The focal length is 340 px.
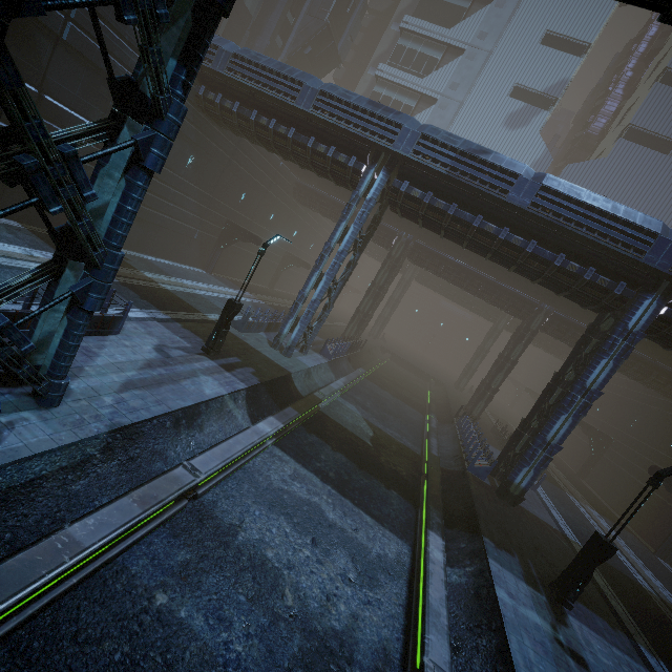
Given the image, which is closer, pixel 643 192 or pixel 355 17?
pixel 643 192

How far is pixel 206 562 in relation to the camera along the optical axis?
7.05 m

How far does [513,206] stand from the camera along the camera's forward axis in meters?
15.2

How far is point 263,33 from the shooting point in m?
37.8

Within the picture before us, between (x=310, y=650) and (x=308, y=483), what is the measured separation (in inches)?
195

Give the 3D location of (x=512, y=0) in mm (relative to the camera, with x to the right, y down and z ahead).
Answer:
(19960, -37847, 37906)

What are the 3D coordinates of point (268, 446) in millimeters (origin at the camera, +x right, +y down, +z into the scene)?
(-2409, 3941, 11953)

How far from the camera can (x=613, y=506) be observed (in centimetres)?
2784

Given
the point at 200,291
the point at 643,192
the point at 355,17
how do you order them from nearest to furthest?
the point at 200,291, the point at 643,192, the point at 355,17

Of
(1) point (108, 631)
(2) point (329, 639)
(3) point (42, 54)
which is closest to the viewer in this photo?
(1) point (108, 631)

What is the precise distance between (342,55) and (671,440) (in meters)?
54.5

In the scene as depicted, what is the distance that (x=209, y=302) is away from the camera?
21078mm

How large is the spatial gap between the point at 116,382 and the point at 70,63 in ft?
52.4

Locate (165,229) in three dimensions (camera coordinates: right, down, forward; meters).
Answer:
(-12.29, -7.68, 24.20)

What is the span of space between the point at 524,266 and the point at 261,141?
16.5m

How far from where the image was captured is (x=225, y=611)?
6.37m

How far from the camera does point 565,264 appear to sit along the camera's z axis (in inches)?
598

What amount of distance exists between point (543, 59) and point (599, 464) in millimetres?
43368

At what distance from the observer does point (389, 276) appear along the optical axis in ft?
106

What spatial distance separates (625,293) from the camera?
14594mm

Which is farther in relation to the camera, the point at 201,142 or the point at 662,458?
the point at 662,458

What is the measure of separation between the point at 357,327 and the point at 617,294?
21143mm

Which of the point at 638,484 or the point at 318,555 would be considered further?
the point at 638,484
